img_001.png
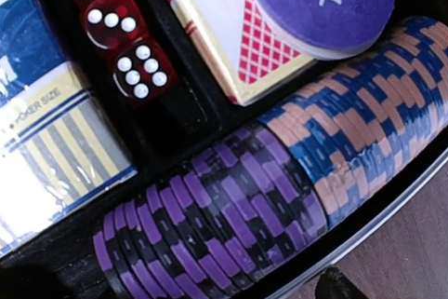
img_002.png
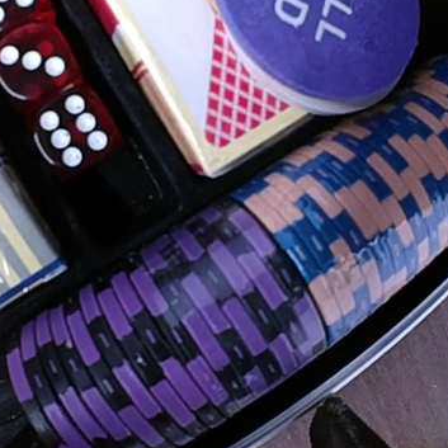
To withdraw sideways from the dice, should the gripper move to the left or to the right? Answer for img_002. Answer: right
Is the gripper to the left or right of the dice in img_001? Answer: right
